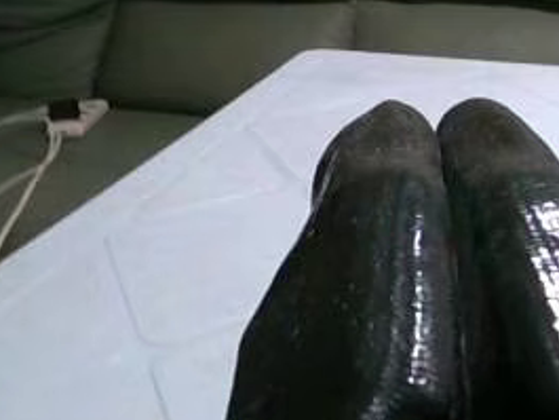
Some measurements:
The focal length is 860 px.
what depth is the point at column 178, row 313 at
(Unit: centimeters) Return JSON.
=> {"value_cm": 36.0}
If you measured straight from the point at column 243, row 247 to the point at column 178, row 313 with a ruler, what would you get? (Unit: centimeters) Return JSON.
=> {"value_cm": 6.2}
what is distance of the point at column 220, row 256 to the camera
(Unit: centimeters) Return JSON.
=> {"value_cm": 40.5}
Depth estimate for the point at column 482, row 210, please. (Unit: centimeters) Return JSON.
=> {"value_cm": 7.1}
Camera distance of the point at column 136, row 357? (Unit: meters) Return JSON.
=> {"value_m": 0.333}
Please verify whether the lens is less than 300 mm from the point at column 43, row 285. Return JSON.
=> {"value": false}
